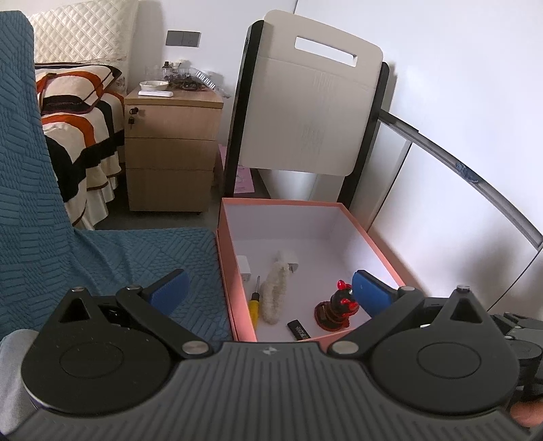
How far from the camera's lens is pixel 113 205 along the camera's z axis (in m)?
1.14

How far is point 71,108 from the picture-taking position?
2.139ft

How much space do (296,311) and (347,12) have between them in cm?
95.3

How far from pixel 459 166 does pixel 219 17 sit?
1322mm

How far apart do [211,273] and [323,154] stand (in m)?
0.37

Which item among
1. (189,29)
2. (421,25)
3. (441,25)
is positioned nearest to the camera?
(441,25)

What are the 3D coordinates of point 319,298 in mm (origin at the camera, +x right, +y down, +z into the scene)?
(105, 186, 518)

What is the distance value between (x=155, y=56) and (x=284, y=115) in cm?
106.4

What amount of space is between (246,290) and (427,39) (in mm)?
703

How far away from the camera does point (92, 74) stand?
0.76 m

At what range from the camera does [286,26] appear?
40.3 cm

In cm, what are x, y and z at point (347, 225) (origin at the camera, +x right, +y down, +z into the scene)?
(18.9, 3.5, 61.1)

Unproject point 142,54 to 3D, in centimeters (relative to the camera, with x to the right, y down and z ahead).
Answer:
(-68.2, -83.7, 102.7)

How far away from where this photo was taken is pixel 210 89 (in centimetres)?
108.1

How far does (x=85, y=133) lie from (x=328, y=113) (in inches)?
29.42

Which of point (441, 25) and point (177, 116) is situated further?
point (177, 116)

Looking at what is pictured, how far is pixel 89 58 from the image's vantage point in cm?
83.6

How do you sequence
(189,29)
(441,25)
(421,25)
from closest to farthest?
(441,25) < (421,25) < (189,29)

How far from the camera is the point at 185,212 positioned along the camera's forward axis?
1268mm

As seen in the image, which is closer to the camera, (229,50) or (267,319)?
(267,319)

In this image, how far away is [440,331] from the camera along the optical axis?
5.7 cm

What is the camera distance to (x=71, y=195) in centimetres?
52.6

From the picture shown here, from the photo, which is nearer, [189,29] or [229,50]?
[189,29]
